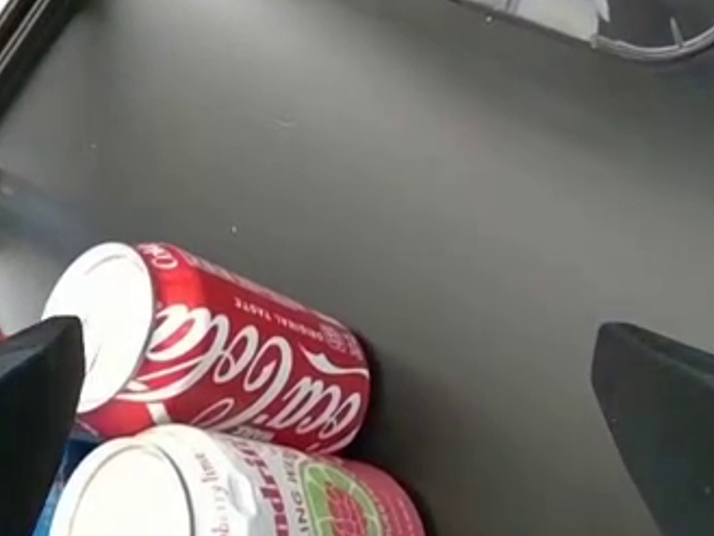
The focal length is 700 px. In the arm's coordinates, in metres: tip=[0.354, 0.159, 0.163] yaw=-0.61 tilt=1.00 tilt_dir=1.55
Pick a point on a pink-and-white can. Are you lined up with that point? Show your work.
Pink-and-white can: pixel (207, 519)
Spot straight below the gripper: (645, 437)
Gap right in the picture ≈ -0.075 m
Gap up in the picture ≈ -0.026 m
Picture right, in the arm's axes = (cos(yaw), sin(yaw)) = (cos(-0.61), sin(-0.61)) = (0.820, -0.573)
Picture up, in the arm's axes = (-sin(yaw), cos(yaw)) = (0.573, 0.820)
Move = gap right × picture right + gap up × picture up = -0.075 × (0.820, -0.573) + (-0.026) × (0.573, 0.820) = (-0.076, 0.022) m
Target = tip + move = (0.354, 0.159) + (-0.076, 0.022) = (0.278, 0.181) m
Distance to move = √((-0.076)² + 0.022²) = 0.079 m
Lined up (within 0.02 m)? 0.079 ≥ 0.02, so no
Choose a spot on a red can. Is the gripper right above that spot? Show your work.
Red can: pixel (215, 356)
Spot straight below the gripper: (645, 437)
Gap right in the picture ≈ -0.092 m
Gap up in the picture ≈ 0.021 m
Picture right, in the arm's axes = (cos(yaw), sin(yaw)) = (cos(-0.61), sin(-0.61)) = (0.820, -0.573)
Picture up, in the arm's axes = (-sin(yaw), cos(yaw)) = (0.573, 0.820)
Move = gap right × picture right + gap up × picture up = -0.092 × (0.820, -0.573) + 0.021 × (0.573, 0.820) = (-0.063, 0.070) m
Target = tip + move = (0.354, 0.159) + (-0.063, 0.070) = (0.291, 0.229) m
Distance to move = √((-0.063)² + 0.070²) = 0.094 m
Lined up (within 0.02 m)? 0.094 ≥ 0.02, so no
